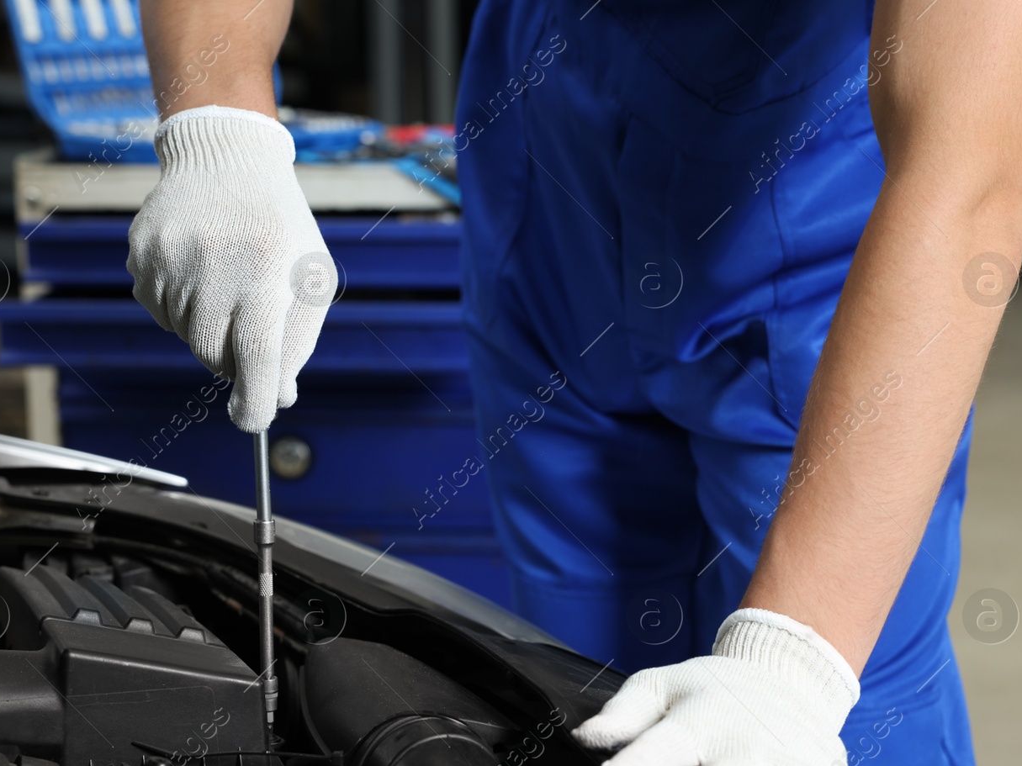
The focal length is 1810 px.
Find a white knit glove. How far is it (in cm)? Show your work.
Position in the image: (235, 255)
Opposite edges: (203, 107), (267, 424)
Size in the image = √((267 - 203)² + (424 - 107)²) = 323 px
True size ≈ 18.5 cm
Distance from the camera = focal length · true size / size in the image = 1810 · 18.5 / 323 = 103.7 cm
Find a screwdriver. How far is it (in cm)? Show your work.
Position in the image: (266, 581)
Opposite edges: (261, 433), (268, 751)
Size in the image = √((268 - 261)² + (751 - 433)²) = 318 px
True size ≈ 17.1 cm
Distance from the camera = focal length · true size / size in the image = 1810 · 17.1 / 318 = 97.3 cm
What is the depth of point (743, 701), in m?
0.854
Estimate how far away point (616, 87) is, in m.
1.145
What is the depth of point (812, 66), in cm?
106.8
